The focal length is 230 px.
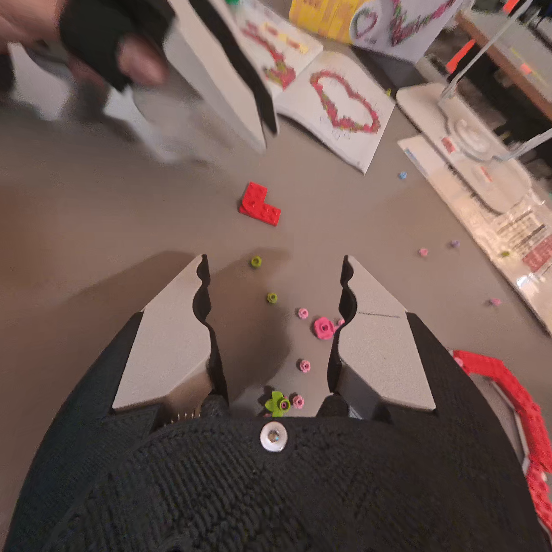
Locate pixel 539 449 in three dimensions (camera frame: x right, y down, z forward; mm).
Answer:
(205, 135, 180)

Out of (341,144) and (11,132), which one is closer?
(11,132)

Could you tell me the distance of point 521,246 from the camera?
11.52 inches

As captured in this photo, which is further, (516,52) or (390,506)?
(516,52)

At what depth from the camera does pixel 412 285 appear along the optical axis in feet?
0.707

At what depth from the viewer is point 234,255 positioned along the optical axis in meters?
0.171

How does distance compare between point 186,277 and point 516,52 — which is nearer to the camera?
point 186,277

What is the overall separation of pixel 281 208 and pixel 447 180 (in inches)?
9.57

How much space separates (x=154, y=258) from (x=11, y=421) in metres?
0.100

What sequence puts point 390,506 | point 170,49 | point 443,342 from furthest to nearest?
point 443,342, point 170,49, point 390,506

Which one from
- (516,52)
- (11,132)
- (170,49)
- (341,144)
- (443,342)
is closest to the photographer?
(170,49)

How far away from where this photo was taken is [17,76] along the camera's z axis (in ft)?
0.546

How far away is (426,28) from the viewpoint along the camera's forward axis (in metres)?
0.352

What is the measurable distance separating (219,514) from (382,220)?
0.806ft

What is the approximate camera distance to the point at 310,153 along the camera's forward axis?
0.236 m

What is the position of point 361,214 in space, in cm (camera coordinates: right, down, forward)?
(8.4, -6.0, 22.7)

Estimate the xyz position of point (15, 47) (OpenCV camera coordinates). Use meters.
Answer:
(-0.196, -0.172, 0.175)

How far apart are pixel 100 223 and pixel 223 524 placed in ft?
0.557

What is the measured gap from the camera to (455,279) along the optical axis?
23.7 cm

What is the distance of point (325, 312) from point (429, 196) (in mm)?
211

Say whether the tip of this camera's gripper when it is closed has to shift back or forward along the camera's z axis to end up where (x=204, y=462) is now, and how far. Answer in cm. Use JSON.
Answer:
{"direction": "back", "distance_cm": 10.7}

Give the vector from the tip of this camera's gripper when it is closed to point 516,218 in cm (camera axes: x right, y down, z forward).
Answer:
(32.8, -6.5, 16.2)

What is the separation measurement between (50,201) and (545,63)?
83.50 inches

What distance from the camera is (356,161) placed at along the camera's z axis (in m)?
0.250

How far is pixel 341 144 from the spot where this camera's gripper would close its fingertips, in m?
0.177

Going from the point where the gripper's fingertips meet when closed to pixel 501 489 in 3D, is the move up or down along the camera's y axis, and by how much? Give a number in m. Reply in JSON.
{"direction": "down", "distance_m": 0.056}

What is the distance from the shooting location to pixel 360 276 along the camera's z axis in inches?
4.33
